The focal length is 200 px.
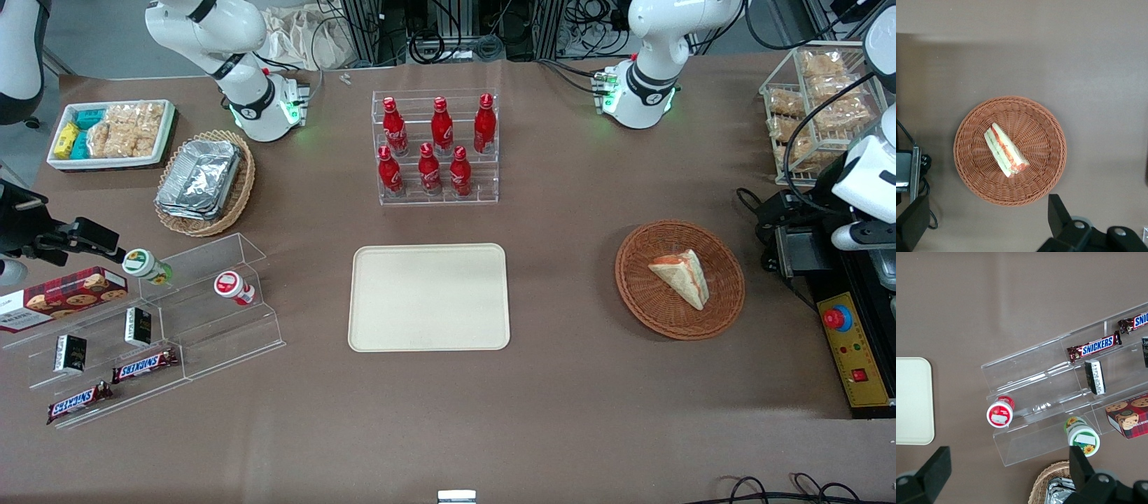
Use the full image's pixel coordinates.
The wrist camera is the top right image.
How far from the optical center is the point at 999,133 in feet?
1.683

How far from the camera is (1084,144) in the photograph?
58.3 centimetres

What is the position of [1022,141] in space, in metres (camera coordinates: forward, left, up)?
(0.564, 0.000, -0.044)

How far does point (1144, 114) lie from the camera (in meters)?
0.575

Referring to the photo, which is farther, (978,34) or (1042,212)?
(1042,212)

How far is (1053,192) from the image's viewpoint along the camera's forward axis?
59.7cm

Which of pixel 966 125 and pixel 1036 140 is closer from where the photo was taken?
pixel 966 125

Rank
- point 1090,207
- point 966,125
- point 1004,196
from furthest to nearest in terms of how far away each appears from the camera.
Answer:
point 1090,207 > point 1004,196 > point 966,125

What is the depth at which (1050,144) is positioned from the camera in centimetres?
56.5

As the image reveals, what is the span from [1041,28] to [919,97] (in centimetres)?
38.9

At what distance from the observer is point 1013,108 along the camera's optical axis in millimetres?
544

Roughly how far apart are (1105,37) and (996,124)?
37.4 centimetres

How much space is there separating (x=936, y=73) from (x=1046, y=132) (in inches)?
13.62

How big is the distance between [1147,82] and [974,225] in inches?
25.50

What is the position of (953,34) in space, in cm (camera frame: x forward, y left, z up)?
(55.0, 18.7, 24.9)

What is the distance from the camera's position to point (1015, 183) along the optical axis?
0.580 meters

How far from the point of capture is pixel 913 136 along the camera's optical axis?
0.578m
